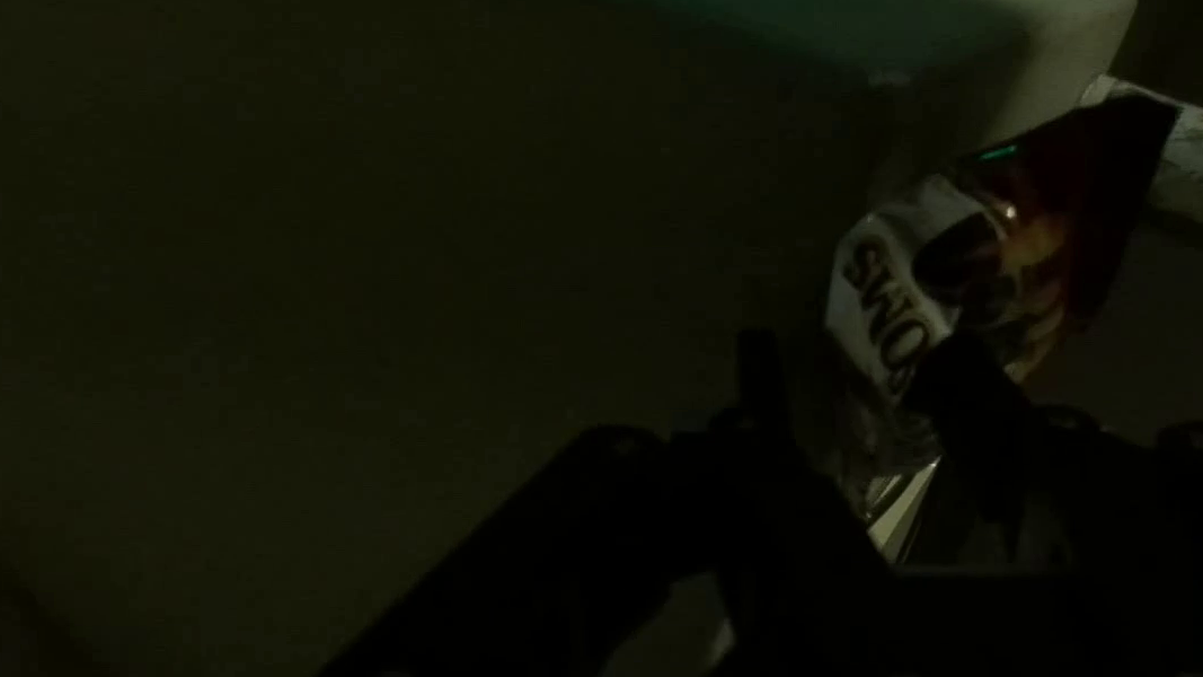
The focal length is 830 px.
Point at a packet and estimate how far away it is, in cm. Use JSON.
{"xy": [983, 258], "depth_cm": 15.0}
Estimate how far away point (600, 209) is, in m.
0.18
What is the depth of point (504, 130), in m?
0.19
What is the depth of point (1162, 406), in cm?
75.7
